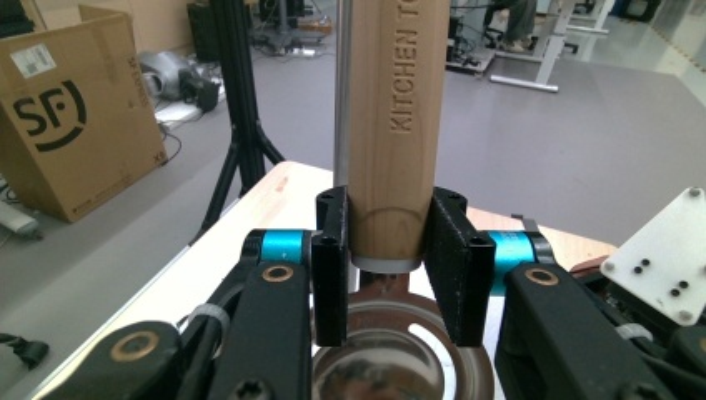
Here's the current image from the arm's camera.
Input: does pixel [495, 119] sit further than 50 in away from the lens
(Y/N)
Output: Y.
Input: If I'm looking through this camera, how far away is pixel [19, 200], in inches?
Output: 55.7 in or so.
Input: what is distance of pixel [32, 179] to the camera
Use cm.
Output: It's roughly 127.0 cm from the lens.
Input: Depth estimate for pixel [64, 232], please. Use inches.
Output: It's 52.1 in away.
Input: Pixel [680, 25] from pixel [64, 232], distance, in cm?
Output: The distance is about 556.1 cm.
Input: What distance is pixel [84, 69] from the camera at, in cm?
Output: The camera is 125.2 cm from pixel [84, 69].
